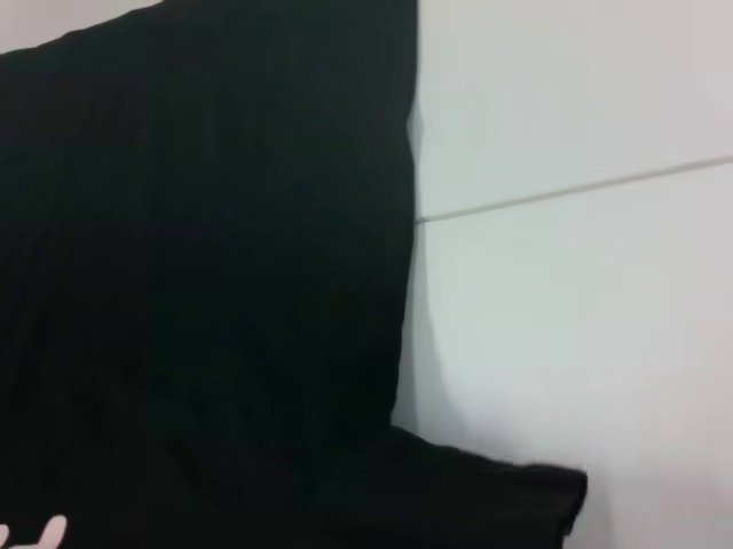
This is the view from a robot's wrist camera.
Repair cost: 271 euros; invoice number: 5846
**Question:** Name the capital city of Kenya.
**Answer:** Nairobi

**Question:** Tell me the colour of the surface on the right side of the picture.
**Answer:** It is white.

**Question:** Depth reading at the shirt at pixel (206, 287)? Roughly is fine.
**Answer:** 41 cm.

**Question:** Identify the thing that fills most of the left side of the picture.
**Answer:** It is a dark piece of fabric, probably a shirt.

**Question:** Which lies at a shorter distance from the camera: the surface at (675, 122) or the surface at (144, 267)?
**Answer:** The surface at (675, 122).

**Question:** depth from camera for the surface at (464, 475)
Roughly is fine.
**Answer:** 29 cm.

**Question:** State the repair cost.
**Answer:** The repair cost is 271 euros.

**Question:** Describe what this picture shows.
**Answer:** A dark piece of fabric that looks like a garment lies against a white surface with a thin seam, with a bit of something pale pink at the bottom left corner.

